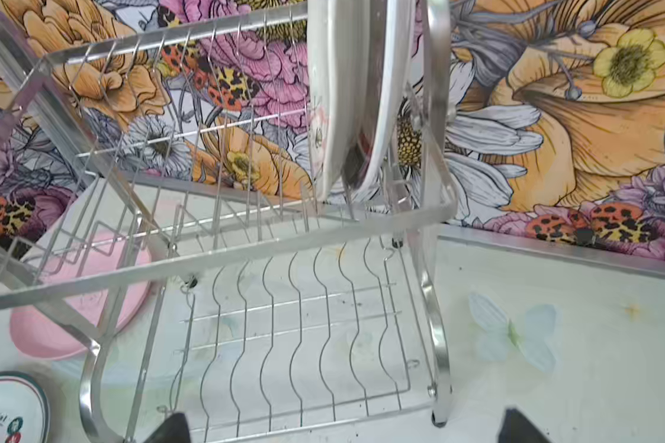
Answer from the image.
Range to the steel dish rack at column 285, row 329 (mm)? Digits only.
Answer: 519
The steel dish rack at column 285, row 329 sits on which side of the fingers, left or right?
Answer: left
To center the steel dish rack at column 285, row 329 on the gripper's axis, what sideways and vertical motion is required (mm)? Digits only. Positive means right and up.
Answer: (-71, -280)
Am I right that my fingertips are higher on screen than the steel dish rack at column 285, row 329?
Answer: no
